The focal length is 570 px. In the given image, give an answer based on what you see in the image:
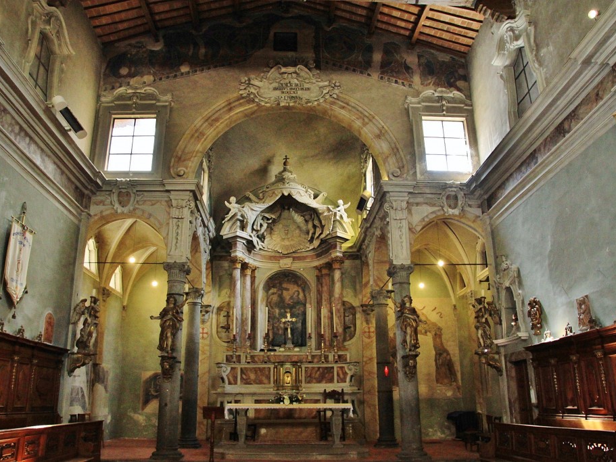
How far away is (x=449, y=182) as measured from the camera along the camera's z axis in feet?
49.8

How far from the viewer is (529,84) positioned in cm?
1291

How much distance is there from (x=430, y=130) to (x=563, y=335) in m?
7.18

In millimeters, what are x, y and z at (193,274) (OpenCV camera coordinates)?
(-3603, 1385, 17870)

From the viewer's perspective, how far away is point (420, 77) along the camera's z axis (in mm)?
16458

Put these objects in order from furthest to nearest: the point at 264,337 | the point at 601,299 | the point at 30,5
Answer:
the point at 264,337
the point at 30,5
the point at 601,299

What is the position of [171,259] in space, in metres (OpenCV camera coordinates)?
(-3.47, 0.72, 14.39)

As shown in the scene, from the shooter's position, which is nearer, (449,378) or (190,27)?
(190,27)

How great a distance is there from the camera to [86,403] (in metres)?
16.9

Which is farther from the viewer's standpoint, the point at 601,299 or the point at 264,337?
the point at 264,337

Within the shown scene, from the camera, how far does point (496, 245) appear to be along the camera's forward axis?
1450cm

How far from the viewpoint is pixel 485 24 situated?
1483cm

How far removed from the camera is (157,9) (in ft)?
50.8

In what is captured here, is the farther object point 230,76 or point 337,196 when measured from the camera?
point 337,196

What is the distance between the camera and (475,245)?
1773cm

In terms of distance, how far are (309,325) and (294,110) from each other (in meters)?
8.04

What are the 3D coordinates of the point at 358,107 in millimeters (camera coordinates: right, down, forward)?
(1431, -3479, 16125)

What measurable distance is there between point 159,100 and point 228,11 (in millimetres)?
3354

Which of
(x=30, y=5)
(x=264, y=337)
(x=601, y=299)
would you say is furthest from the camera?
(x=264, y=337)

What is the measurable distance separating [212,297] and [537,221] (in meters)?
12.6

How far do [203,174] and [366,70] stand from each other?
6.84 metres

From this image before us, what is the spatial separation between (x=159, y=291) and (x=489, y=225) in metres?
12.4

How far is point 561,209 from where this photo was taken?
1103 centimetres
